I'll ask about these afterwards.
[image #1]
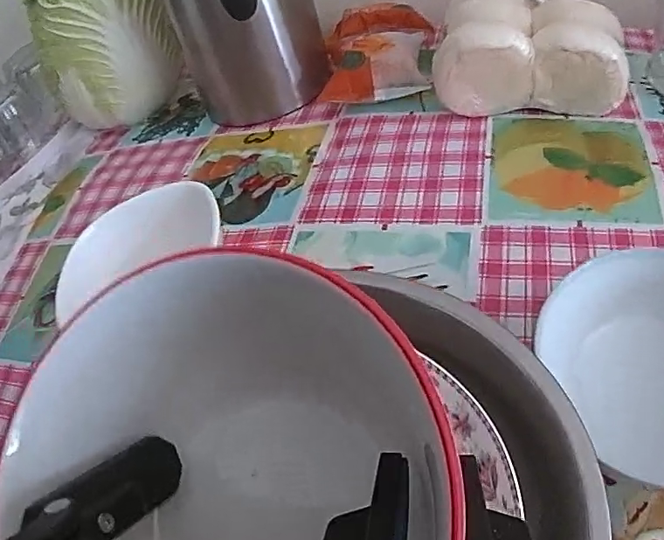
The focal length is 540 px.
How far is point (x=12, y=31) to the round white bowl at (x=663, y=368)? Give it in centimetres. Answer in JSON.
{"result_cm": 86.1}

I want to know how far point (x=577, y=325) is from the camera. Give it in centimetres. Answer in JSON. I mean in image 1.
{"result_cm": 21.8}

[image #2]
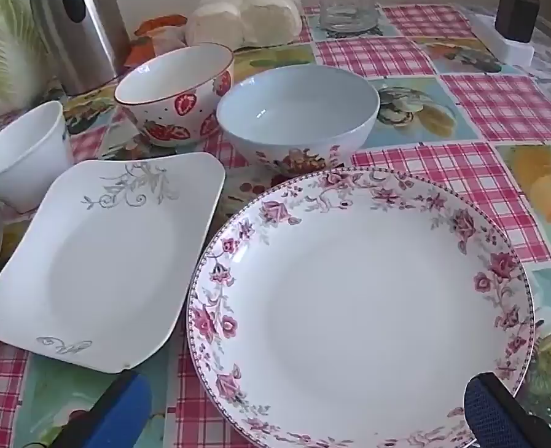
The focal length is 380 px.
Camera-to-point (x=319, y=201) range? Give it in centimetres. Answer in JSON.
{"result_cm": 24.0}

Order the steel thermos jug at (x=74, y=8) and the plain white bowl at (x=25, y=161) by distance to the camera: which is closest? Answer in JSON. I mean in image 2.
{"result": "plain white bowl"}

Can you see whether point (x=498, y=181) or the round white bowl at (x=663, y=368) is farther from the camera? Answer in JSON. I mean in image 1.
{"result": "point (x=498, y=181)"}

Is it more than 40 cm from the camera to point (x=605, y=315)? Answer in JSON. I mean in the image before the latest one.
{"result": false}

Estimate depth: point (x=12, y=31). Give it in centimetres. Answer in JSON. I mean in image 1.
{"result_cm": 63.6}

